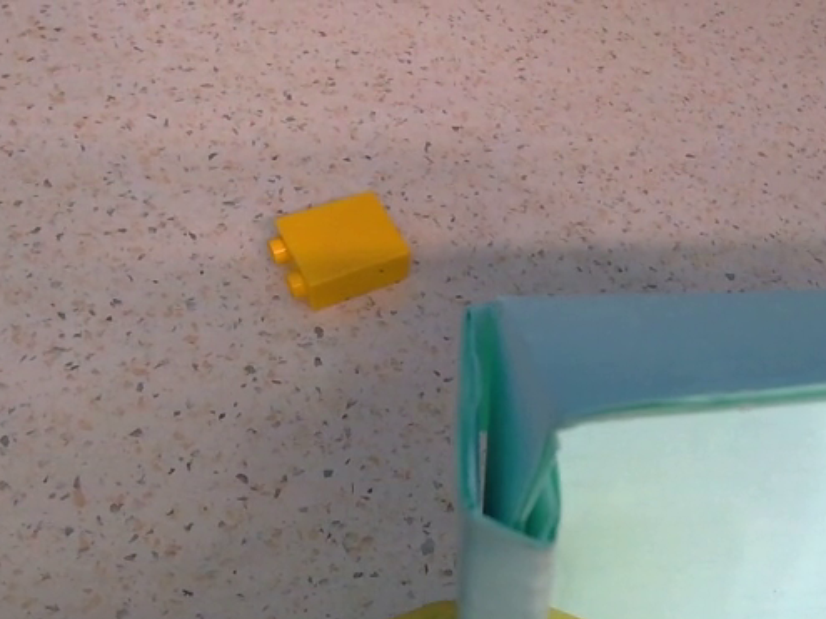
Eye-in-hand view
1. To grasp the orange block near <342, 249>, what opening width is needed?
Just about 1.6 inches.
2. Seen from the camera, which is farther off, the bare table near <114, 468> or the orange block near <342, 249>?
The orange block.
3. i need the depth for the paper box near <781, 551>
Roughly 4.2 inches.
